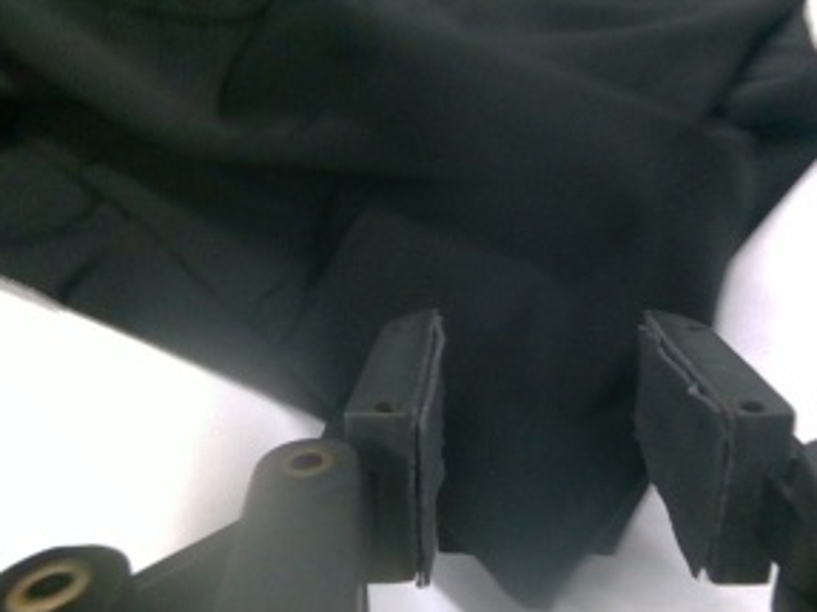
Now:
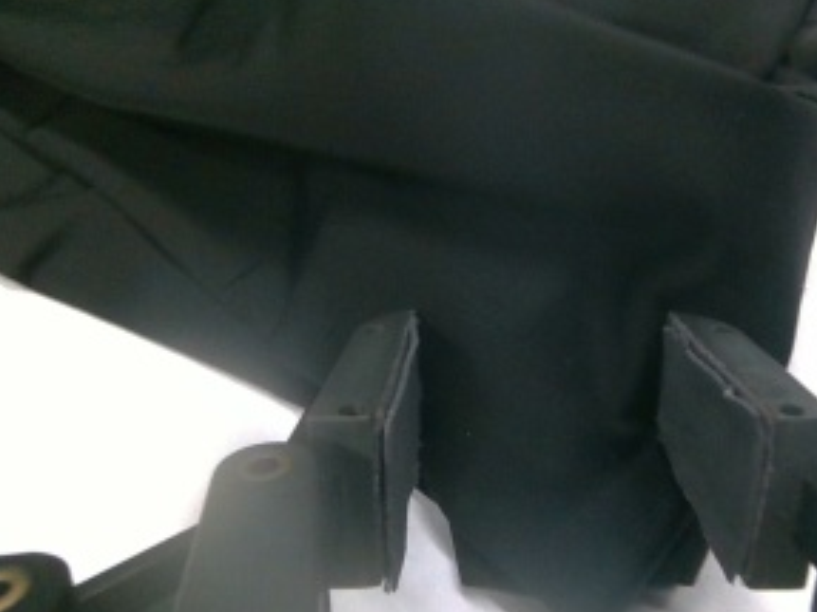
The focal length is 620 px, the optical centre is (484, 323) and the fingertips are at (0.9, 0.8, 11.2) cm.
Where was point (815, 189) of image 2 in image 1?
[739, 217]
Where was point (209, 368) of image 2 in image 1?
[217, 377]
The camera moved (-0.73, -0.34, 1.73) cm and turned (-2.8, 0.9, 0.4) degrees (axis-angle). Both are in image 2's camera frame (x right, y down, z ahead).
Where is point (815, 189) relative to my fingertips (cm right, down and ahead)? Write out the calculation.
Same point in image 1: (739, 217)
Lens distortion: small
Without the rotation = (739, 217) rotated by (2.8, -0.9, -0.4) degrees = (729, 185)
Disparity in x = 729 - 815 = -86 px
Pixels from centre = 729 - 484 = 245 px
Depth = (focal length * move right - pixels from centre * move ahead) / disparity = (620 * (-0.73) - 245 * 1.73) / (-86) = (-452.6 - 423.85) / (-86) = -876.45 / (-86) = 10.2 cm
Right of the camera = (x - centre x) * depth / focal length = (815 - 484) * 10.2 / 620 = 5.4 cm
Down from the camera = (y - centre y) * depth / focal length = (189 - 323) * 10.2 / 620 = -2.2 cm
From the fingertips = (right, down, depth) - fingertips = (5.4, -2.2, 10.2) - (0.9, 0.8, 11.2) = (4.5, -3.0, -1.0) cm
Would the fingertips close on that exact spot? no
